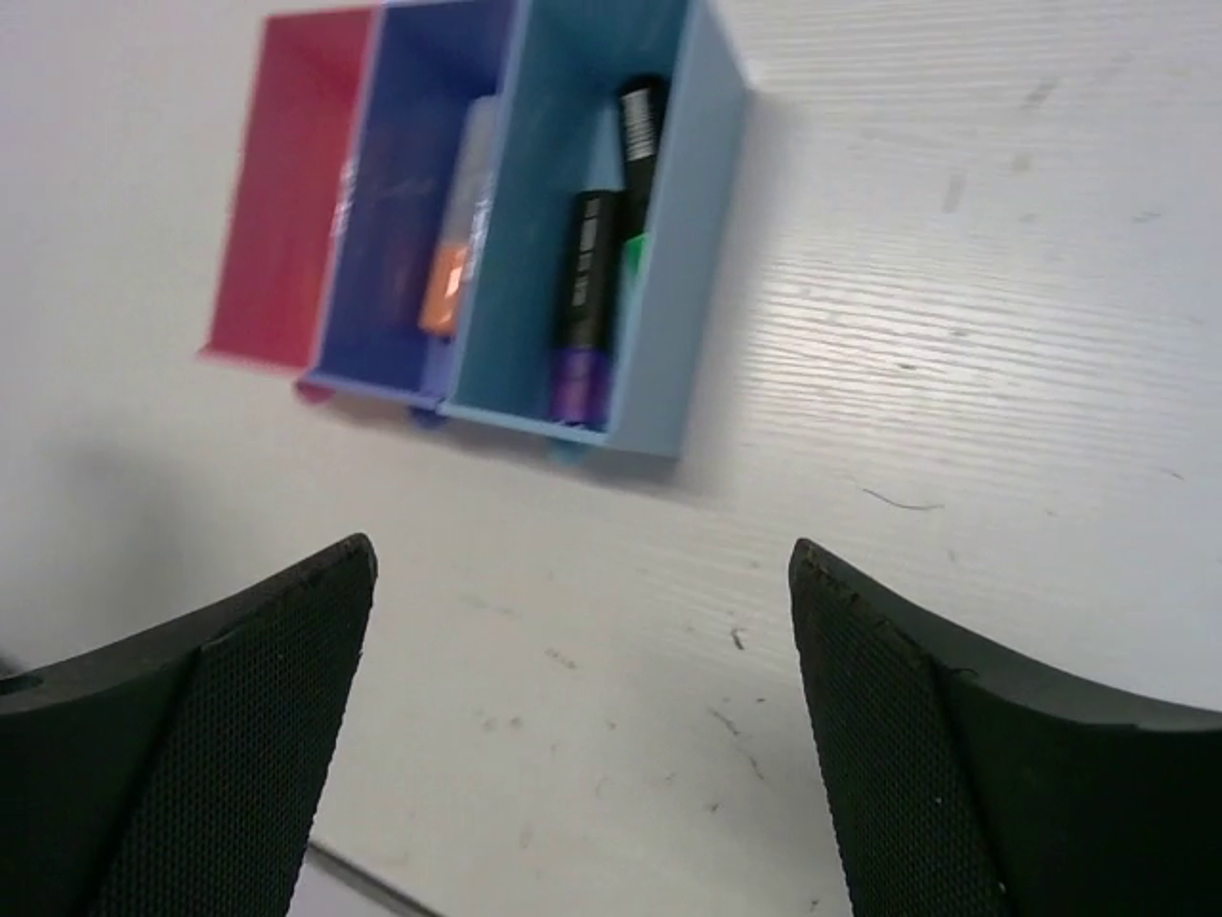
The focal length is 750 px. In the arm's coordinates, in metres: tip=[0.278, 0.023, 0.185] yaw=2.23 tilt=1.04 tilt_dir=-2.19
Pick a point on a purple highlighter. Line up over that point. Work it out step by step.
Purple highlighter: pixel (596, 237)
Spot straight below the gripper: (777, 545)
Gap right in the image ≈ -0.075 m
Gap up in the image ≈ 0.134 m
Image right, in the arm's axes = (cos(yaw), sin(yaw)) = (cos(2.23), sin(2.23)) = (-0.612, 0.790)
Image up, in the arm's axes = (-sin(yaw), cos(yaw)) = (-0.790, -0.612)
Move = gap right · image right + gap up · image up = -0.075 · (-0.612, 0.790) + 0.134 · (-0.790, -0.612) = (-0.060, -0.141) m
Target = tip + move = (0.278, 0.023) + (-0.060, -0.141) = (0.218, -0.118) m
Length of the move = √((-0.060)² + (-0.141)²) = 0.153 m
Already lined up (within 0.02 m)? 0.153 ≥ 0.02, so no
